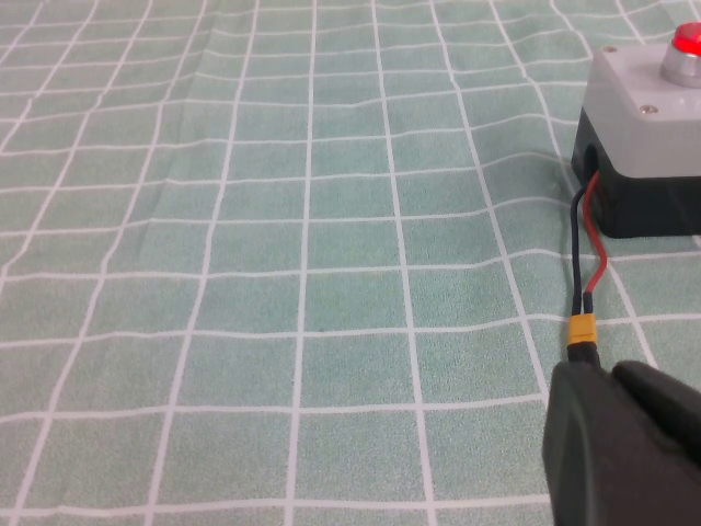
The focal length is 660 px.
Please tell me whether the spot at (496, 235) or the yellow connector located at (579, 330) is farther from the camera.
The spot at (496, 235), it's more distant.

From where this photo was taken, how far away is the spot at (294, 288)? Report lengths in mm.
Estimated at 332 mm.

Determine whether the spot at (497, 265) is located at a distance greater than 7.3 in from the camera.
Yes.

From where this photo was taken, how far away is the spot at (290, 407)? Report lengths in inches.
Roughly 10.9 in.

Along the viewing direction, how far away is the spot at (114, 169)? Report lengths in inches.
Close to 17.2 in.

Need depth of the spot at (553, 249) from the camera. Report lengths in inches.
I'd estimate 12.9 in.

